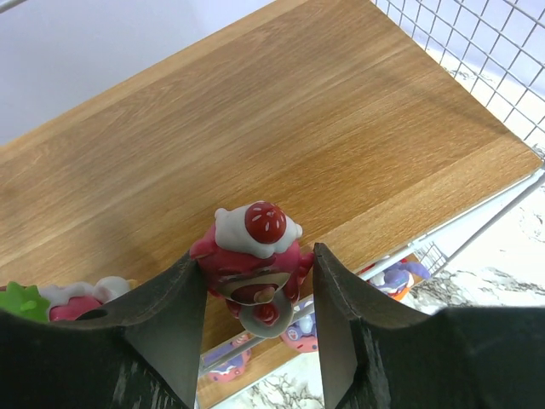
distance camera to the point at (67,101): 39.8 cm
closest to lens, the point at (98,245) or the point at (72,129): the point at (98,245)
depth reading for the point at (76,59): 37.8 cm
